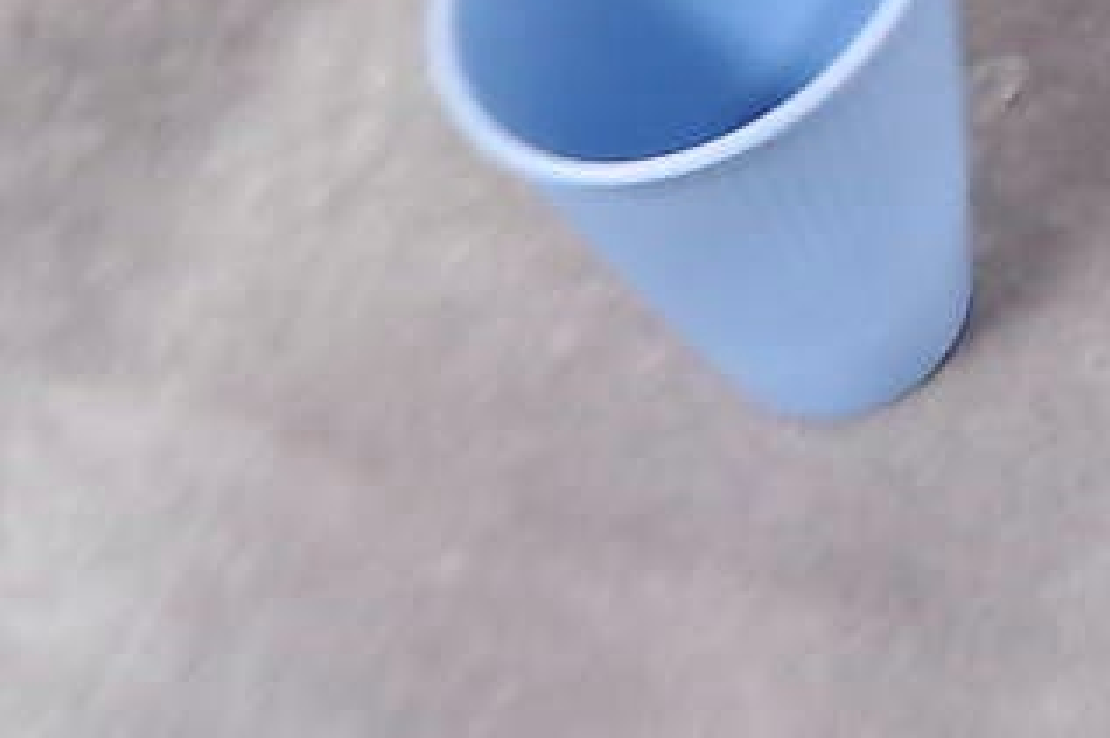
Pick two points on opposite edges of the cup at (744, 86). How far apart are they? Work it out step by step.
Real span ~ 8.1 cm
Edge pixels: (441, 98), (962, 79)
Span in the image = sqrt((962 - 441)**2 + (98 - 79)**2) = 521 px
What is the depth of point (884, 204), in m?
0.25
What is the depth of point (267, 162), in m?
0.41
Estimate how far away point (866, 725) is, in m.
0.30
